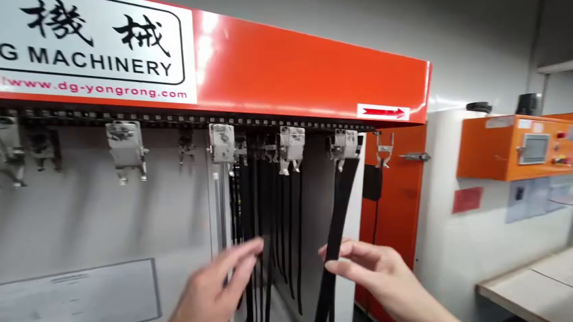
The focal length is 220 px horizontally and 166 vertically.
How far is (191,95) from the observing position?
0.856 ft

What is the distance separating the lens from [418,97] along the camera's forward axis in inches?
85.31

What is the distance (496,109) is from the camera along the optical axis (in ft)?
8.97

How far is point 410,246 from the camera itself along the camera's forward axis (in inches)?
44.93

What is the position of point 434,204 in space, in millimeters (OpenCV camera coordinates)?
(677, 269, 1014)

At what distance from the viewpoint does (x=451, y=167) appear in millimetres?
980

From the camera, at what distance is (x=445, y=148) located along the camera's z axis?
969mm

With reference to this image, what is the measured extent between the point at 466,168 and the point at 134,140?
118.7cm

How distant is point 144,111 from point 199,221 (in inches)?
15.87

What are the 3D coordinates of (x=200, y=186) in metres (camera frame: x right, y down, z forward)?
(-0.211, 0.082, 0.523)

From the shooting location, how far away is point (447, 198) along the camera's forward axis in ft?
3.29

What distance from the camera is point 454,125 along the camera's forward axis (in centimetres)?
94.7

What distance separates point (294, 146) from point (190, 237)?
441 mm

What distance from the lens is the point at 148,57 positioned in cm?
23.6

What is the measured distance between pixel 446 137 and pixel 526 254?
1307mm

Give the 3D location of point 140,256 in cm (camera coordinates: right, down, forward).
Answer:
(-34.4, 29.9, 49.8)
